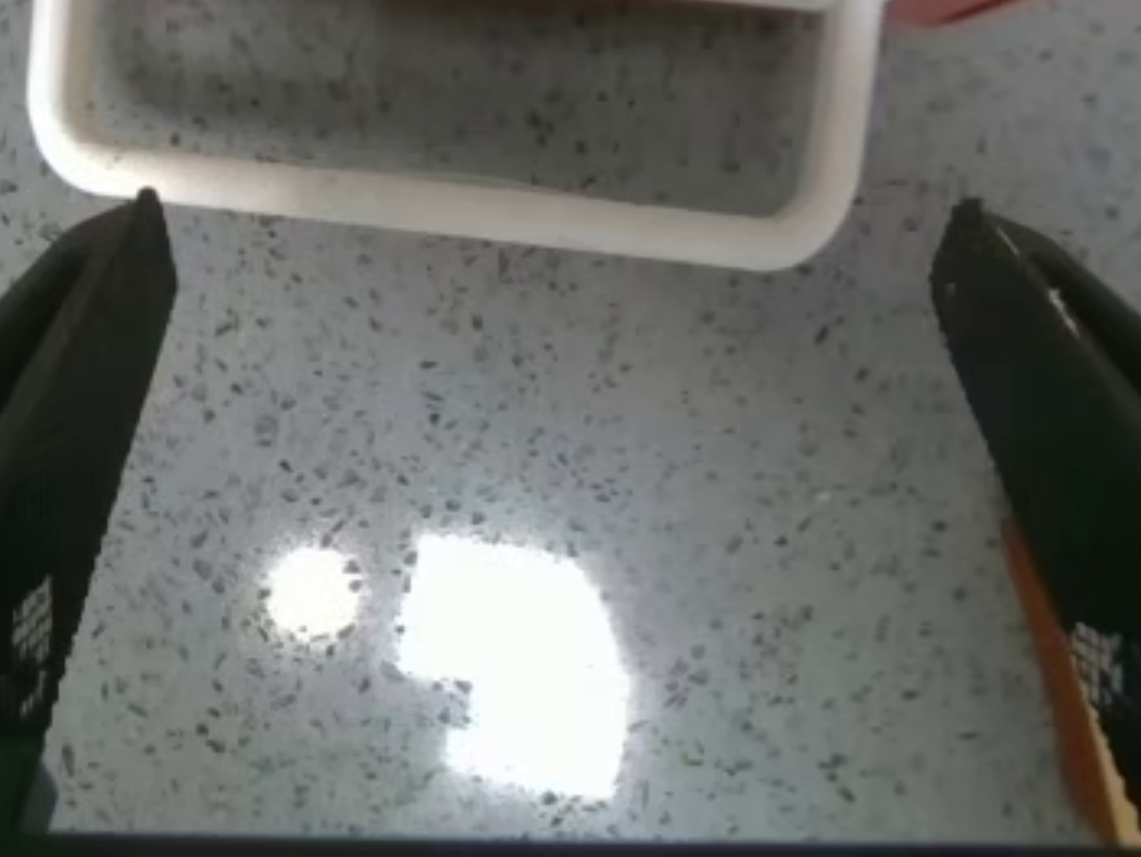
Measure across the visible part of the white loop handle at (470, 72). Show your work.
True size ~ 14.7 cm
Endpoints: (35, 23), (864, 117)
Size in the image = sqrt((864 - 35)**2 + (117 - 23)**2) = 834 px
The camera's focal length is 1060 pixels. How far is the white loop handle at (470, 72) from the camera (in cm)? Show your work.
Distance from the camera = focal length * true size / size in the image = 1060 * 14.7 / 834 = 18.7 cm
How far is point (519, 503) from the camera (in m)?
0.24
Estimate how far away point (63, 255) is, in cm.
10.3
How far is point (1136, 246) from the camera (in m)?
0.23
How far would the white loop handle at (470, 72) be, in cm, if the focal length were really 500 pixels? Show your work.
Distance from the camera = focal length * true size / size in the image = 500 * 14.7 / 834 = 8.8 cm
